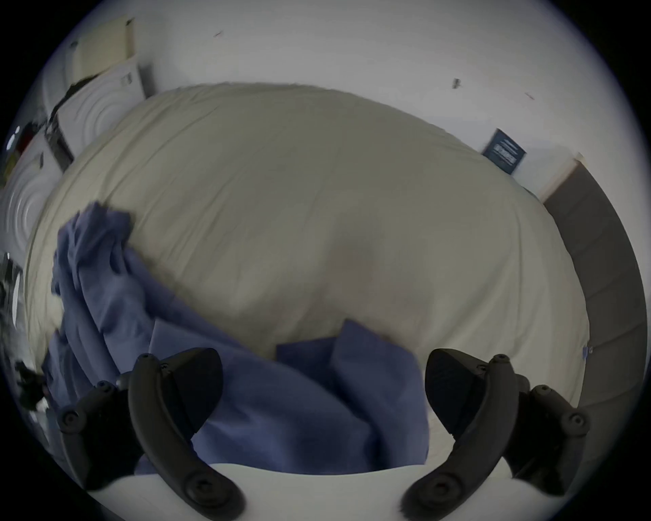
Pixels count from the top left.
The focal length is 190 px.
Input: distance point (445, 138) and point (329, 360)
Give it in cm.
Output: about 60.4cm
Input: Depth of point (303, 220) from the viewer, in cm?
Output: about 18.3cm
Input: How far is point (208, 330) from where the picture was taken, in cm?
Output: about 12.1cm
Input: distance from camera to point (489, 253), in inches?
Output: about 8.1in
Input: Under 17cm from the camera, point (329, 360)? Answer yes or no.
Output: yes
